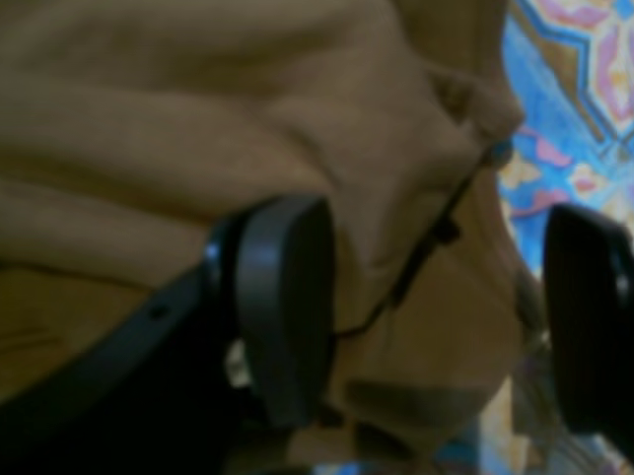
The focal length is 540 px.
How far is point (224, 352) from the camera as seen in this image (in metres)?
0.092

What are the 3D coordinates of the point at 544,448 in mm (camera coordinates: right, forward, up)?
(70, 153, -65)

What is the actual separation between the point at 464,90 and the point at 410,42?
0.063ft

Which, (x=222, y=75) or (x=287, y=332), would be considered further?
(x=222, y=75)

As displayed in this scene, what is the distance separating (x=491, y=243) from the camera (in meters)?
0.157

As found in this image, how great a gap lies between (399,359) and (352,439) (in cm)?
2.5

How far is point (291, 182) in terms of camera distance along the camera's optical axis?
131mm

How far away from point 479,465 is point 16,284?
12.5 cm

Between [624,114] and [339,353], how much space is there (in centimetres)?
12.8

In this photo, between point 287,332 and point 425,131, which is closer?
point 287,332

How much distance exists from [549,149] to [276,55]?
91mm

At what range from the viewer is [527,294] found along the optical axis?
0.155 metres

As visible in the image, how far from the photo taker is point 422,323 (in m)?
0.152

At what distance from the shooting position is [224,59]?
0.440 ft

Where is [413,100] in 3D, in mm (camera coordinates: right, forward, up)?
(24, 133, 34)

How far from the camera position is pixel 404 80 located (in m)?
0.134

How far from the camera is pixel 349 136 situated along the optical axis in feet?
0.429

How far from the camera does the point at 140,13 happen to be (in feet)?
0.437

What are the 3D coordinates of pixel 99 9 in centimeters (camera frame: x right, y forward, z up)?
(-4.6, 13.3, 5.0)

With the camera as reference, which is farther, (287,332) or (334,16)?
(334,16)

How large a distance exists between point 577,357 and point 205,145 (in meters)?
0.092
